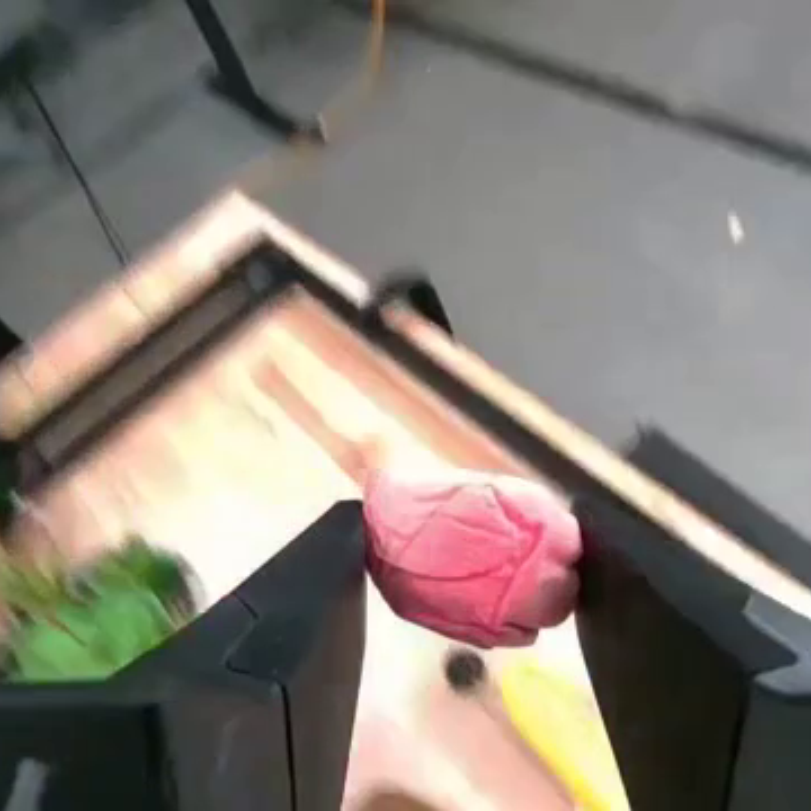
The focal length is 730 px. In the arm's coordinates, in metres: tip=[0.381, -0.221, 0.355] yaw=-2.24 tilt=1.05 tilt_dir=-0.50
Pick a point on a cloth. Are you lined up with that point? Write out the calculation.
Cloth: at (471, 530)
Going straight down, the gripper lands at: (478, 530)
Error right in the picture ≈ 0.001 m
Error up in the picture ≈ -0.007 m
Picture right, in the arm's axes = (cos(yaw), sin(yaw)) = (cos(-2.24), sin(-2.24)) = (-0.620, -0.784)
Picture up, in the arm's axes = (-sin(yaw), cos(yaw)) = (0.784, -0.620)
Move = error right · picture right + error up · picture up = 0.001 · (-0.620, -0.784) + (-0.007) · (0.784, -0.620) = (-0.006, 0.004) m
Goal = tip + move = (0.381, -0.221) + (-0.006, 0.004) = (0.375, -0.217) m
Length of the move = √((-0.006)² + 0.004²) = 0.007 m
Lined up (within 0.02 m)? 0.007 < 0.02, so yes
